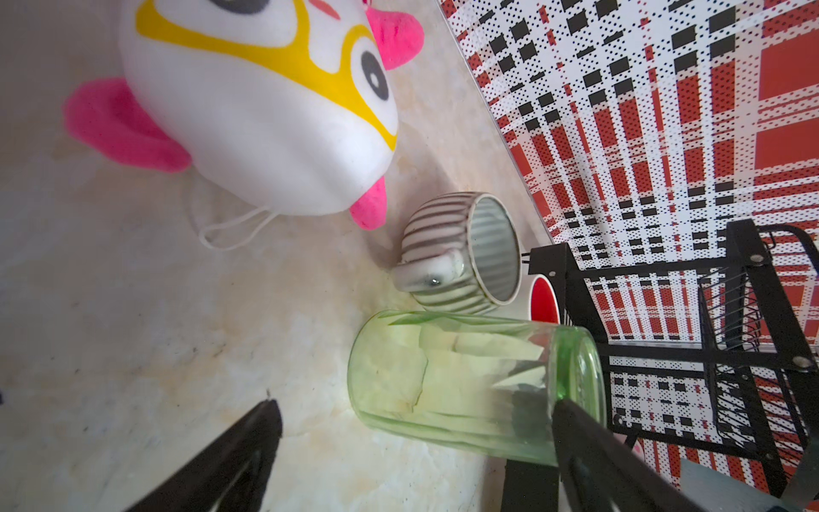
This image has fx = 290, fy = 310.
### How far ahead of the fingertips, in the direction they point, is the white mug at (459, 269)? A rough figure will do.
11 cm

### From the wrist camera, does the white mug at (459, 269) show up left or right of the gripper?
right

